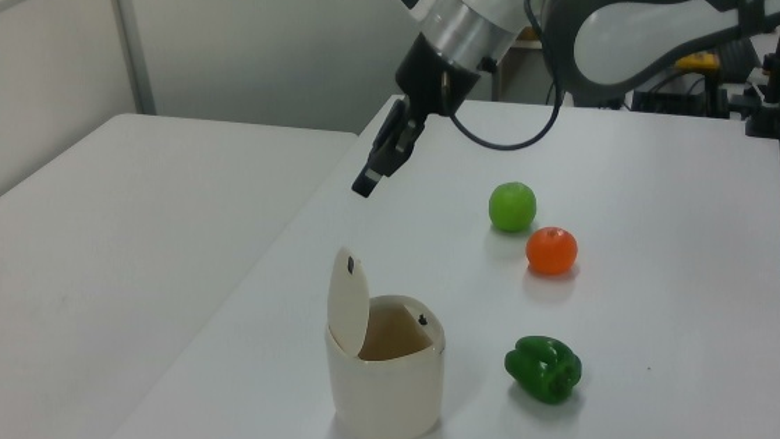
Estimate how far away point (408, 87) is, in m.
0.833
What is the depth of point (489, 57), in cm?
80.2
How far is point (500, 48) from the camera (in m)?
0.799
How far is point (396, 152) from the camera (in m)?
0.841
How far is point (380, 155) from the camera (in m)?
0.857
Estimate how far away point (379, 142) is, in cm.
88.5
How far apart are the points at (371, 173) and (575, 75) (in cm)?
26.0
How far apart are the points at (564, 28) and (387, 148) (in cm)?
20.7
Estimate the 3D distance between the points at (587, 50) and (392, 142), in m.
0.211
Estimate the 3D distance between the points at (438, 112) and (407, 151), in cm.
4.9
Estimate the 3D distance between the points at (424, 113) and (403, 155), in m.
0.046
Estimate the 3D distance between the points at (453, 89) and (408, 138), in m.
0.065
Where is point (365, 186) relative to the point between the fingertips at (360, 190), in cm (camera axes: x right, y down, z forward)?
0.6, -0.2, -1.7
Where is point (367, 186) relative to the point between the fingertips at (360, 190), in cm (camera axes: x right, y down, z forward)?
0.7, -0.1, -2.0
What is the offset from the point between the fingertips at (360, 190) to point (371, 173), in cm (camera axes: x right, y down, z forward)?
1.1, -1.4, -2.7
